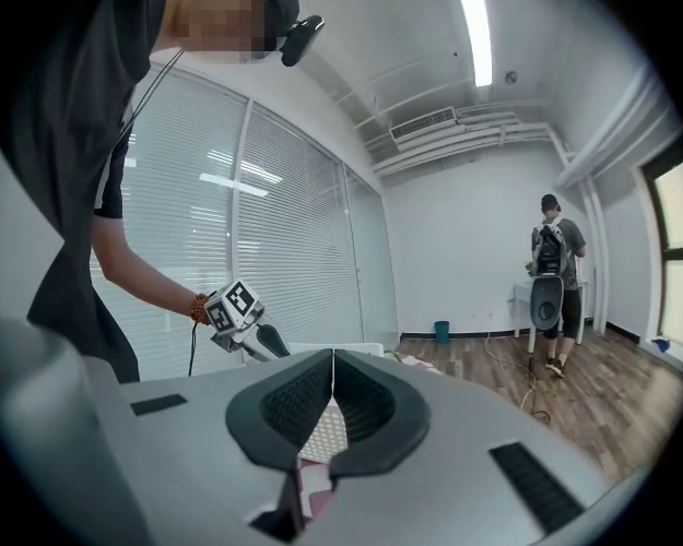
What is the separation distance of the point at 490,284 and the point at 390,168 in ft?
7.181

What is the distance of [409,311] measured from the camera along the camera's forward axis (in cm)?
245.2

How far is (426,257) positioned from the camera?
229.2 centimetres

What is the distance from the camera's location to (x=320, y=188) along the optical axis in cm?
125.1

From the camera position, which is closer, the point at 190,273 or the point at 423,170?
the point at 190,273

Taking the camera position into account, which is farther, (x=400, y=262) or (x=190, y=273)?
(x=400, y=262)

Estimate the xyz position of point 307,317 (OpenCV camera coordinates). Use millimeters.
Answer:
(-209, 275, 992)

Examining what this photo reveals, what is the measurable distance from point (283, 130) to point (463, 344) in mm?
3071

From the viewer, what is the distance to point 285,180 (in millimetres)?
966

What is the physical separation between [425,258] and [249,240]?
2307mm

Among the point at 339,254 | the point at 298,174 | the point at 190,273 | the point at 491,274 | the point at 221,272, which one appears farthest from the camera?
the point at 491,274

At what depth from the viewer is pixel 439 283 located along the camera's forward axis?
7.259 ft

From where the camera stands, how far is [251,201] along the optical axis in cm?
76.5

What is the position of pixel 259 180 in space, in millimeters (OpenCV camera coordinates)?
(-463, -525, 805)

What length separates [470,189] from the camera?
1.890m

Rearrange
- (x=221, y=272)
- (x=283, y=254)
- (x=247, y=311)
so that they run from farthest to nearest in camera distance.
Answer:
(x=283, y=254)
(x=221, y=272)
(x=247, y=311)

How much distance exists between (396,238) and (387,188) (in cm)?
88.8

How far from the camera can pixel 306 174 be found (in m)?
1.131

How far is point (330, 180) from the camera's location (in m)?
1.380

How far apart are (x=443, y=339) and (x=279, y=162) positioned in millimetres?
2785

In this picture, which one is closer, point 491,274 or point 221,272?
point 221,272

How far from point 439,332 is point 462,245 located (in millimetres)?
1288

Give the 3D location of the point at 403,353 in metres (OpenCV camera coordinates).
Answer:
(0.841, 1.081, 2.030)
